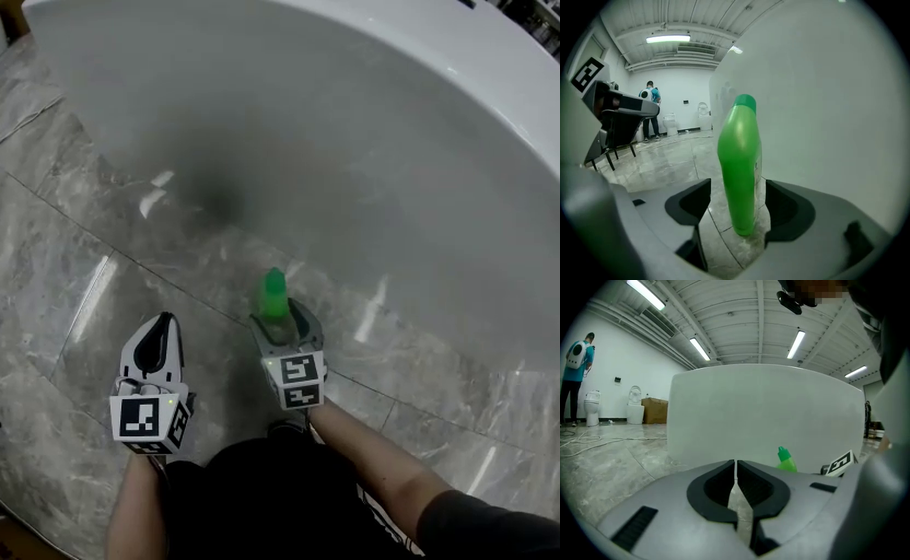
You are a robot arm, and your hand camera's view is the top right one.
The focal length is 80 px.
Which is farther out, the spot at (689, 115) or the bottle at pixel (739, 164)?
the spot at (689, 115)
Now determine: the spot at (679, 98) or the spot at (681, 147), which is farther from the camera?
the spot at (679, 98)
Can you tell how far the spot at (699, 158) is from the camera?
47.4 centimeters
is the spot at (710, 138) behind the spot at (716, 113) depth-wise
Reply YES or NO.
YES
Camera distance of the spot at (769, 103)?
19.9 centimeters
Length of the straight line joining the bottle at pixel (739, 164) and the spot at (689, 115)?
332.8 centimeters
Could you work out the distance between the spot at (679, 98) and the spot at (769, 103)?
340.7 centimeters
